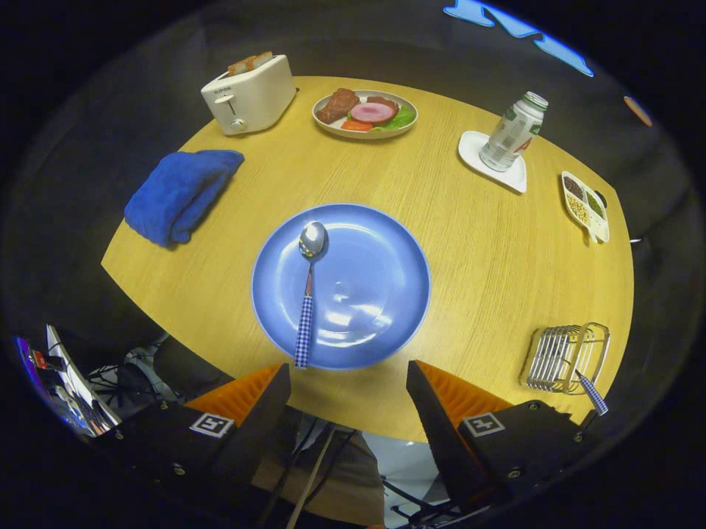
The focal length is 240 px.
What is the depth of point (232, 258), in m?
0.309
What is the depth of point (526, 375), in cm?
24.0
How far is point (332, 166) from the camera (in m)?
0.353
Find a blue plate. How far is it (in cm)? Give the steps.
Pixel: (385, 294)
Edge pixels: (251, 287), (431, 287)
Span in pixels = 431 - 251 = 180 px
Real span ≈ 21.1 cm
Distance from the camera = focal length · real span / span in pixels = 240 · 21.1 / 180 = 28.1 cm
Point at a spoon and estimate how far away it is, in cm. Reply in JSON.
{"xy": [308, 294], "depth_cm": 27.9}
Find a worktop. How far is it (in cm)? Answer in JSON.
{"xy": [480, 243], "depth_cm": 30.5}
